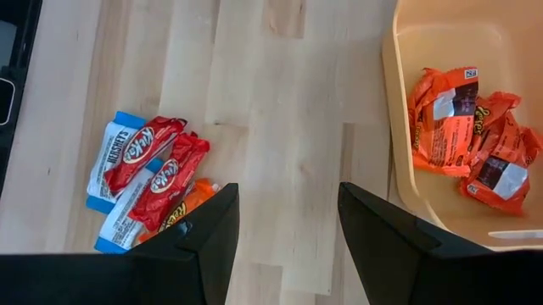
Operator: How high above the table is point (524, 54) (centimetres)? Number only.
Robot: 1.7
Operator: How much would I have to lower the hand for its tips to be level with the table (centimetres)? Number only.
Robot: 14.5
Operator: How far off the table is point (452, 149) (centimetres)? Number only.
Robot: 4.1
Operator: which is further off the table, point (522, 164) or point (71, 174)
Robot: point (522, 164)
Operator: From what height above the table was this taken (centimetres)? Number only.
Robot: 25.6
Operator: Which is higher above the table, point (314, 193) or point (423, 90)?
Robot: point (423, 90)
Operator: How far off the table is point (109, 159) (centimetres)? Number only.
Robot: 1.8
